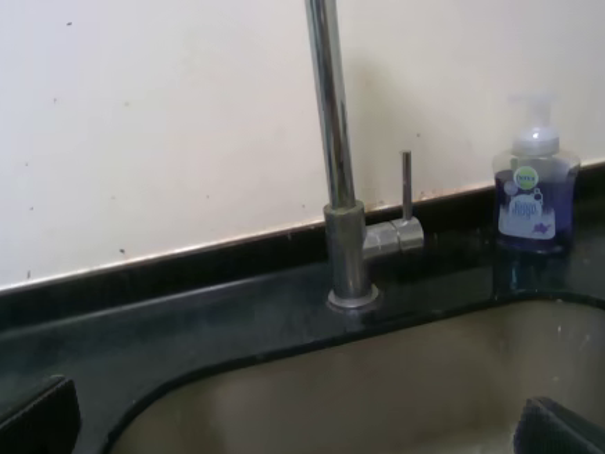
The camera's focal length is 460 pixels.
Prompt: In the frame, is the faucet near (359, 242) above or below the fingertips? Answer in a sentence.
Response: In the frame, the faucet near (359, 242) is above the fingertips.

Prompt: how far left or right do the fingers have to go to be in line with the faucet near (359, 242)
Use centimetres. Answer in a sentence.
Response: To line the gripper up with the faucet near (359, 242), it needs to move 5.2 centimetres right.

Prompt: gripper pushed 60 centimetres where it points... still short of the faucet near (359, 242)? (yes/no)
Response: no

